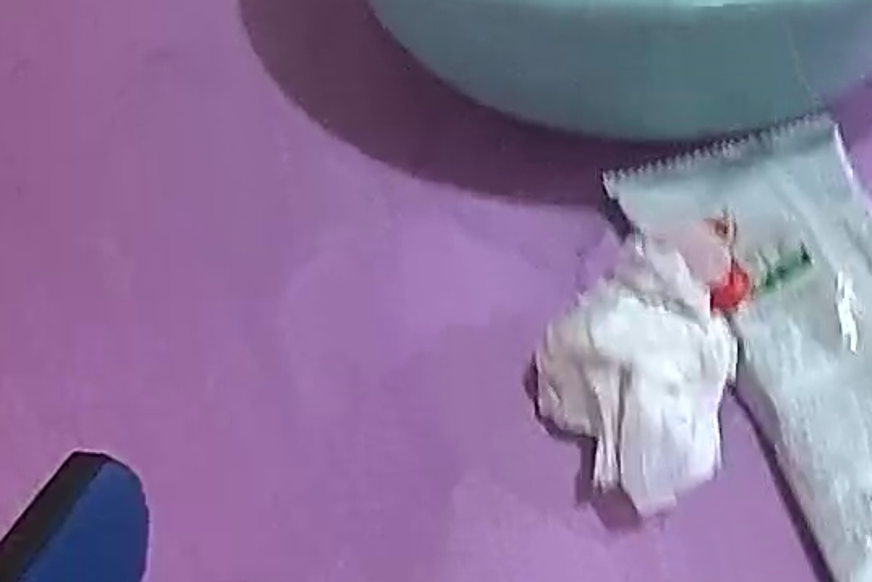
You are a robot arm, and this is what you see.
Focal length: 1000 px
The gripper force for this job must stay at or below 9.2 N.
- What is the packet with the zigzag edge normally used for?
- It is normally used to hold a product and keep it clean until it is needed.
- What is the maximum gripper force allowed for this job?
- The maximum gripper force allowed is 9.2 N.
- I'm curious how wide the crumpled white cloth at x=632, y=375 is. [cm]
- 4.0cm
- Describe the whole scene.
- A crumpled white tissue or cloth lies on a purple-pink surface, next to a pale packet with red and green markings. Part of a rounded, pale blue-green object is at the top, casting a dark shadow. A dark blue and black tip, probably part of the gripper, shows at the bottom left.
